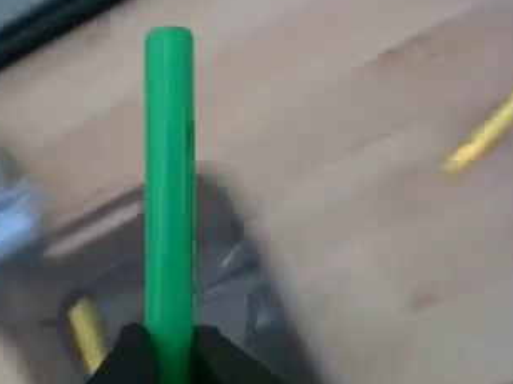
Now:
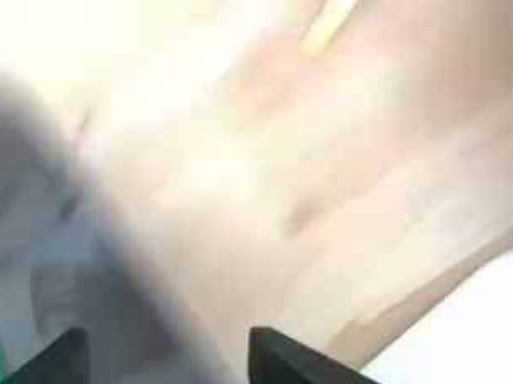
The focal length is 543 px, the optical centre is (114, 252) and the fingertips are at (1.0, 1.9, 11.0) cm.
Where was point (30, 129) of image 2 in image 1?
[231, 194]
